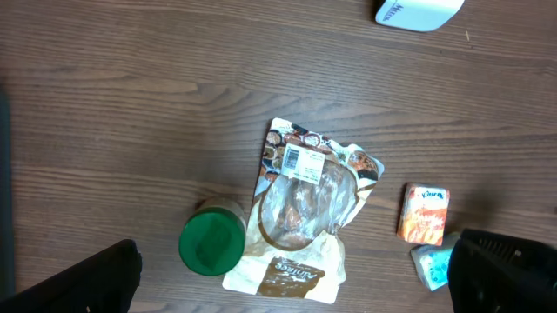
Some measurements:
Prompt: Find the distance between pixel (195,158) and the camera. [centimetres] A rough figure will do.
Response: 36 cm

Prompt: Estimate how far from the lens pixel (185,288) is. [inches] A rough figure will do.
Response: 14 in

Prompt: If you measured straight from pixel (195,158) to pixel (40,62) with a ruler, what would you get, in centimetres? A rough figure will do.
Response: 22 cm

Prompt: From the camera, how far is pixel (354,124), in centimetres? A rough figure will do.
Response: 38 cm

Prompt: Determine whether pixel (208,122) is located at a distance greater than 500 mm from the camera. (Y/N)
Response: N

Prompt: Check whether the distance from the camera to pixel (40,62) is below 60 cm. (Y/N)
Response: Y

